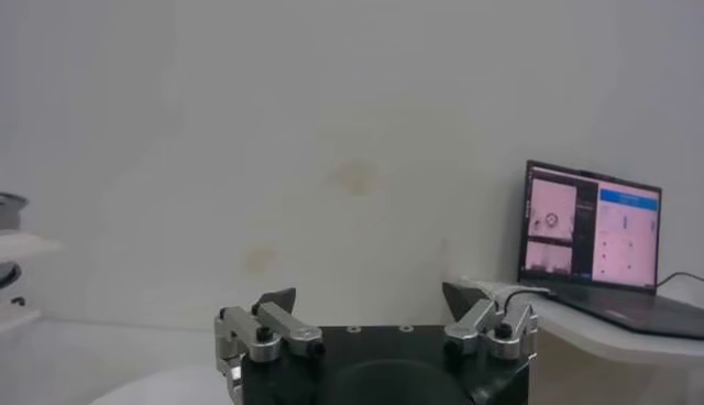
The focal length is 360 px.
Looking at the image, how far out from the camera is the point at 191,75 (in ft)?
2.047

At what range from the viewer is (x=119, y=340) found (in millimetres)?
555

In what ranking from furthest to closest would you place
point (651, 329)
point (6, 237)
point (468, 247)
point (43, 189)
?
point (468, 247), point (43, 189), point (651, 329), point (6, 237)

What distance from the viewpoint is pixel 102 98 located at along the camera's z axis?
60.8cm

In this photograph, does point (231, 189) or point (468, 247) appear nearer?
point (231, 189)

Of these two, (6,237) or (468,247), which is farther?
(468,247)

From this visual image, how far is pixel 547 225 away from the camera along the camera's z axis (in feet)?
2.464

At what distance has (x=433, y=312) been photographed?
0.750 metres

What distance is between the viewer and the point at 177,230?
0.630m

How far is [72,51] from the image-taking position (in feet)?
1.940

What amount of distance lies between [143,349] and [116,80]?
1.453 feet

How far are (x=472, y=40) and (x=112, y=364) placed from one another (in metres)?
0.834

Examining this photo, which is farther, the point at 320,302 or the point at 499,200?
the point at 499,200

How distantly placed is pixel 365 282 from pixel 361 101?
34.8cm

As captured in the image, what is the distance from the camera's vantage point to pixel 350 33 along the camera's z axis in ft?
2.230

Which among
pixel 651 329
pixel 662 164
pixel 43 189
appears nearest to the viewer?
pixel 651 329

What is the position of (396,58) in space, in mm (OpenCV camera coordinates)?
(81, -292, 702)

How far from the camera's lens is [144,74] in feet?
1.999

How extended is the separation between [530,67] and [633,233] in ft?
1.434

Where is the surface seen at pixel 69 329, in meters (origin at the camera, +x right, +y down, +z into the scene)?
(-0.447, 0.188, 0.562)

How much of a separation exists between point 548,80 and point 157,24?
0.777m

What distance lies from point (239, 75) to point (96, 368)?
0.496 metres

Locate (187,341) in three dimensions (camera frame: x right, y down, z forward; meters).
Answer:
(-0.273, 0.216, 0.588)
